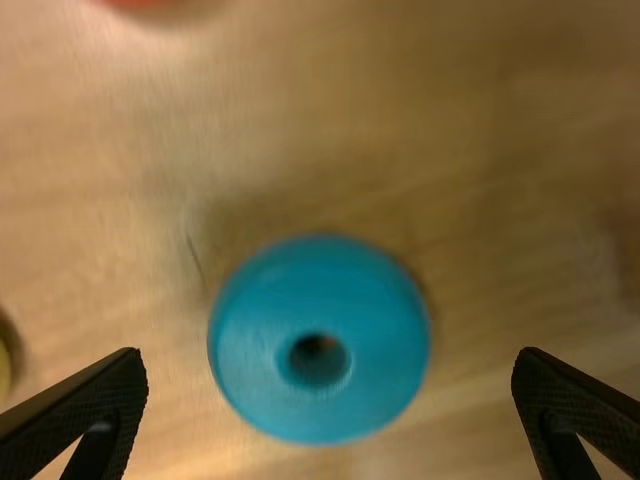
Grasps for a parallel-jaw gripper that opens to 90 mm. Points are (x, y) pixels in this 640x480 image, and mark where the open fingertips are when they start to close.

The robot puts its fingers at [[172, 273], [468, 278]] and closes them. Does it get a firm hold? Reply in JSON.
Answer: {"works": false, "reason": "slips"}

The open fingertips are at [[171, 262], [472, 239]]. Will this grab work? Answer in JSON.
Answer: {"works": false, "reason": "slips"}

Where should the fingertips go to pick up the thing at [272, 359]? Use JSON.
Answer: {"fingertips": [[178, 332], [461, 334]]}

